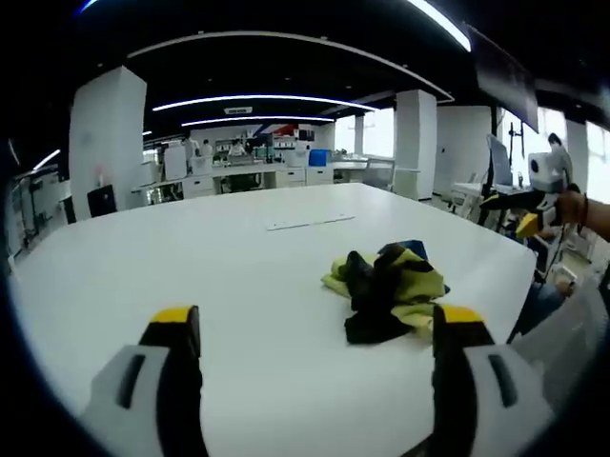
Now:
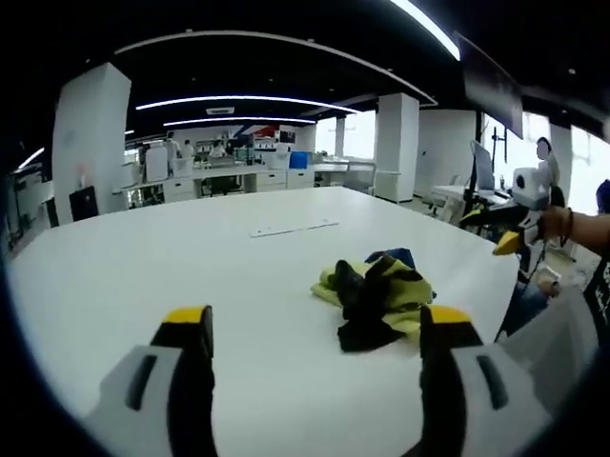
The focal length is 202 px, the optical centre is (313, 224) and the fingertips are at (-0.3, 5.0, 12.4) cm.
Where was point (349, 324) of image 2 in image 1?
[357, 315]
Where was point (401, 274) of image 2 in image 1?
[412, 265]
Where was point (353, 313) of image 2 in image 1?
[361, 304]
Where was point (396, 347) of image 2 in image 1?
[405, 341]
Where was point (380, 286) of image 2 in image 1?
[391, 277]
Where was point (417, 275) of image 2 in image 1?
[428, 266]
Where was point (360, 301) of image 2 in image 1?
[371, 292]
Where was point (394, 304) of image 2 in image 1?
[404, 296]
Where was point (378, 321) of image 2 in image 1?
[388, 313]
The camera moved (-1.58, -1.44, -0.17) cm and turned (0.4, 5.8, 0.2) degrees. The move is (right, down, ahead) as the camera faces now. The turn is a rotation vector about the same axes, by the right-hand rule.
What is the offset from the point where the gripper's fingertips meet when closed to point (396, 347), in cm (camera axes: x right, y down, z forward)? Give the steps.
In image 1: (405, 341)
Lens distortion: noticeable, but triangulation still works here
Without the rotation = (405, 341) rotated by (-0.4, -5.8, -0.2) degrees = (382, 338)
Shift in x = 382 - 396 = -14 px
Pixels from centre = 382 - 313 = 69 px
Depth = (focal length × move right - pixels from centre × move ahead) / shift = (202 × (-1.58) - 69 × (-0.17)) / (-14) = (-319.16 - (-11.73)) / (-14) = -307.43 / (-14) = 22.0 cm
Right of the camera ≈ 11.4 cm
Down from the camera ≈ 16.9 cm
Offset = (right, down, depth) - fingertips = (11.4, 16.9, 22.0) - (-0.3, 5.0, 12.4) = (11.7, 11.9, 9.6) cm
If I closed now, would that point be between the fingertips? no
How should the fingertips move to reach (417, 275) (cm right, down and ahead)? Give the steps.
In image 1: (428, 266)
Lens distortion: too large to triangulate
Depth by eye ≈ 24.7 cm
Right of the camera ≈ 14.5 cm
Down from the camera ≈ 7.1 cm
Offset = (right, down, depth) - fingertips = (14.5, 7.1, 24.7) - (-0.3, 5.0, 12.4) = (14.8, 2.1, 12.3) cm
If I closed now, would that point be between the fingertips? no
